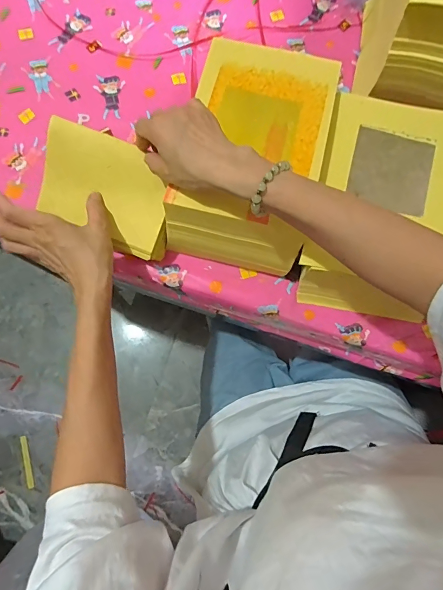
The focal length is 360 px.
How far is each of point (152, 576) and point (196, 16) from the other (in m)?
0.71

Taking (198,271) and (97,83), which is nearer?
(198,271)

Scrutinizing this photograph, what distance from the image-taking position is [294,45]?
561 mm

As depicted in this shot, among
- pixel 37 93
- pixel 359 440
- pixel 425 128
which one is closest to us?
pixel 425 128

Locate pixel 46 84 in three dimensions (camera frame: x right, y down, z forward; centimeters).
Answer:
(-25.7, -31.0, 53.0)

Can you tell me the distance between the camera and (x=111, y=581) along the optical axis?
0.25 metres

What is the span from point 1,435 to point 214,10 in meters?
1.22

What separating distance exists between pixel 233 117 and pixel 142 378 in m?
0.92

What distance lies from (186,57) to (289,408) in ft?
1.86

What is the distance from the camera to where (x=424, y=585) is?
182mm

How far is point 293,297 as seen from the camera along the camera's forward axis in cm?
47.0

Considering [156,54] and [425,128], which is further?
[156,54]

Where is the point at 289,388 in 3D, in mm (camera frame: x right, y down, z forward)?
(117, 160, 617)

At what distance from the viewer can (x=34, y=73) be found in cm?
53.3

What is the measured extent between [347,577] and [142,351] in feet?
3.36

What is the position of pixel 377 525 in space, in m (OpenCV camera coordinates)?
(0.101, 0.150, 0.234)

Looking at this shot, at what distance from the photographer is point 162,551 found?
307mm

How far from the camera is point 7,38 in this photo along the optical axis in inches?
21.36

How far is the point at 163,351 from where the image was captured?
1.18 meters

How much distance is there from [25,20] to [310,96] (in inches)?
18.47

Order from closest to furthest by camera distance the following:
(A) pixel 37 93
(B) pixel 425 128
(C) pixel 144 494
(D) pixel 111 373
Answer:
1. (D) pixel 111 373
2. (B) pixel 425 128
3. (A) pixel 37 93
4. (C) pixel 144 494

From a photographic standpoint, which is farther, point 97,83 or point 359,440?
point 97,83

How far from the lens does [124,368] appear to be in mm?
1152
